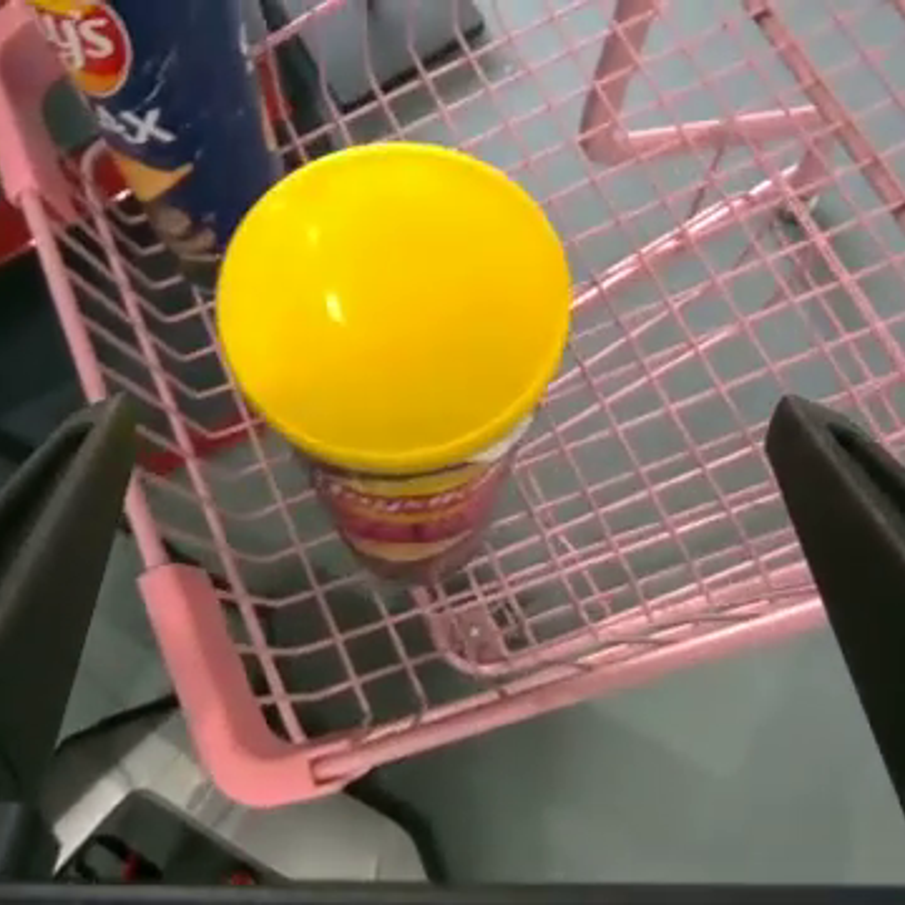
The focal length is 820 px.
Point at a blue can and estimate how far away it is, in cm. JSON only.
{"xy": [149, 51], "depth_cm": 24.9}
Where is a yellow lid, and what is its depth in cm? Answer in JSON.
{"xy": [395, 277], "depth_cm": 15.6}
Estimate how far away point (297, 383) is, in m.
0.155
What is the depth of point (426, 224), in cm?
15.8
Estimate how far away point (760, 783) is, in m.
0.835
